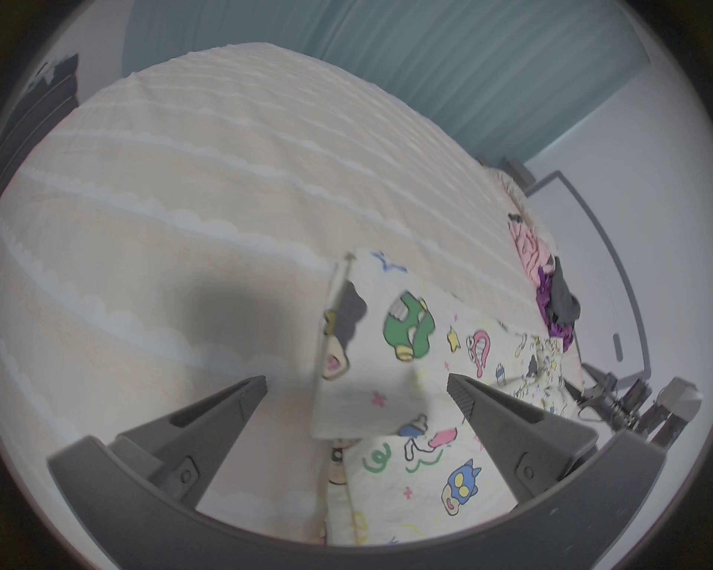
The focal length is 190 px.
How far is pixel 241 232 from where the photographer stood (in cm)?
11.6

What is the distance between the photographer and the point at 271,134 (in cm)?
16.9

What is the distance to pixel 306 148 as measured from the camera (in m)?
0.186

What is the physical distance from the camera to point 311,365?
0.348ft

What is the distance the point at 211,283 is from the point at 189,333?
1.22 inches

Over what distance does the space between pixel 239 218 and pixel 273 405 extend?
12.1cm

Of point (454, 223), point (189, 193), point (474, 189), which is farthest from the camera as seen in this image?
point (474, 189)

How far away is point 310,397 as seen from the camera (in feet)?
0.322

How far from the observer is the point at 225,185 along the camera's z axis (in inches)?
4.80

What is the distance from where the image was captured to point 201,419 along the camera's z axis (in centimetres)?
4.3

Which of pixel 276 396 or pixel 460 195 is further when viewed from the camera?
pixel 460 195

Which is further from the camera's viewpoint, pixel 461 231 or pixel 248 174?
pixel 461 231

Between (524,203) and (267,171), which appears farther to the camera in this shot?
(524,203)

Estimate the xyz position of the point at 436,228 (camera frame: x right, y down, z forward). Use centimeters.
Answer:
(10.9, -7.7, 24.5)

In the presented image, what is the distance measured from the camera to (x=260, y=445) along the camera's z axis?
0.247 ft

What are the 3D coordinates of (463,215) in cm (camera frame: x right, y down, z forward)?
(20.7, -13.5, 32.9)

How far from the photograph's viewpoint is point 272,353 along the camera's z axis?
0.098 meters

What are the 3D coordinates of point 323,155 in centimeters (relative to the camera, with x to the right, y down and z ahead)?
(-3.7, -14.9, 19.4)

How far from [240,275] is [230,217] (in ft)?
0.150

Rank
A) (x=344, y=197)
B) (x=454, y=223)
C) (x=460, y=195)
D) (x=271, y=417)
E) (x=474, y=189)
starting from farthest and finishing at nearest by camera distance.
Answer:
1. (x=474, y=189)
2. (x=460, y=195)
3. (x=454, y=223)
4. (x=344, y=197)
5. (x=271, y=417)

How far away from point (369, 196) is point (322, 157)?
71 millimetres

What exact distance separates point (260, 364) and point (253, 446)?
0.147ft

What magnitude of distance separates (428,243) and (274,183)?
0.176 m
